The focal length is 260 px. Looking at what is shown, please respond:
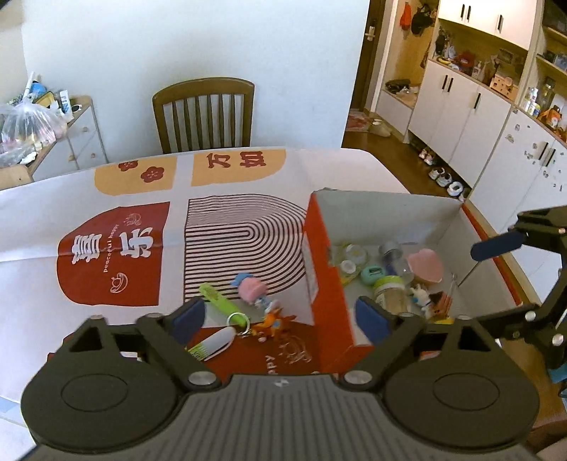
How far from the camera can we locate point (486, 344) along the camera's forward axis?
0.208 ft

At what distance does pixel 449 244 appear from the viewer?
1.366 ft

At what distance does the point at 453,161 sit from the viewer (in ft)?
6.111

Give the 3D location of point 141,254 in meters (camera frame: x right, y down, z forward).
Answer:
(-0.223, 0.028, 0.382)

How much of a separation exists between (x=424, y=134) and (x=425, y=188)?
1.994 ft

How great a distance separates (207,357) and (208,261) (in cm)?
15.0

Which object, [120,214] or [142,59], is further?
[142,59]

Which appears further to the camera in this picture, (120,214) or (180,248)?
(120,214)

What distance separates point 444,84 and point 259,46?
1.772m

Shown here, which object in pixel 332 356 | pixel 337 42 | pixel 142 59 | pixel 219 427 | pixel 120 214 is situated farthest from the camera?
pixel 337 42

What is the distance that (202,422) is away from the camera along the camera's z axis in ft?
0.141

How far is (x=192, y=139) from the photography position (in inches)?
46.18

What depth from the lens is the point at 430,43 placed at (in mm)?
1674

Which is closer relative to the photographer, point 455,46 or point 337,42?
point 337,42

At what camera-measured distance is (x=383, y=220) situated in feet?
1.305

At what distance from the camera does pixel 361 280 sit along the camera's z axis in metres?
0.380

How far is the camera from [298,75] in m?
1.082

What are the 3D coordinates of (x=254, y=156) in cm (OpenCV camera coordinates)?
(-6.1, -18.5, 59.4)

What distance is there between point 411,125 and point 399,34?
1.105 metres

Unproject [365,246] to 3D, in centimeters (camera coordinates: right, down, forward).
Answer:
(14.3, 1.7, 43.2)

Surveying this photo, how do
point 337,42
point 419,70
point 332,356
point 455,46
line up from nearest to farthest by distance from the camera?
point 332,356, point 337,42, point 455,46, point 419,70

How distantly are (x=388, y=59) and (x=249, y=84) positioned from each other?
227.3 centimetres

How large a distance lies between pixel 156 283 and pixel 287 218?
240 mm
